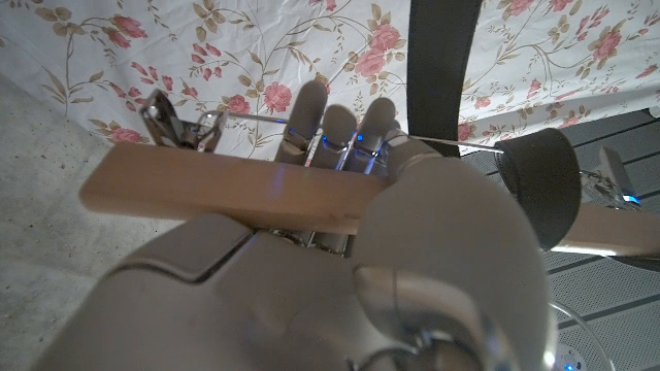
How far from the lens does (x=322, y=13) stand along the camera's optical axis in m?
0.398

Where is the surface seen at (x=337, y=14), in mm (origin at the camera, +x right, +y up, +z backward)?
(20, 288, -402)

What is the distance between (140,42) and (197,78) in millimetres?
91

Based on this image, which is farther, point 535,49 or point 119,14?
point 535,49

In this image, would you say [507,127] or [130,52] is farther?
[507,127]

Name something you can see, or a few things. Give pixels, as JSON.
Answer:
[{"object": "metal buckle", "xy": [163, 121]}, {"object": "belt wrap", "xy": [541, 186]}, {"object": "stick", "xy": [227, 186]}]

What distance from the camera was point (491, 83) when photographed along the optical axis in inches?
21.26

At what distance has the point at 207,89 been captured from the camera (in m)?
0.460

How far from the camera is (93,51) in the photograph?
0.385m

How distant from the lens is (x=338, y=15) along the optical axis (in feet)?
1.325

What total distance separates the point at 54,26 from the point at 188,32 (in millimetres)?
190

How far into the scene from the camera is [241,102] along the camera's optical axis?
491 millimetres

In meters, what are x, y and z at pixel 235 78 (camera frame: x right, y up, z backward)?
(-0.181, 0.207, -0.454)

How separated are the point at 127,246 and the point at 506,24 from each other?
1.008 meters

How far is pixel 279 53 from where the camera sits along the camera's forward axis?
0.432 metres

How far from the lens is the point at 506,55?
50.0cm

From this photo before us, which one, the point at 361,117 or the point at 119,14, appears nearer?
the point at 119,14

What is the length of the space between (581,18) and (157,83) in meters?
0.862
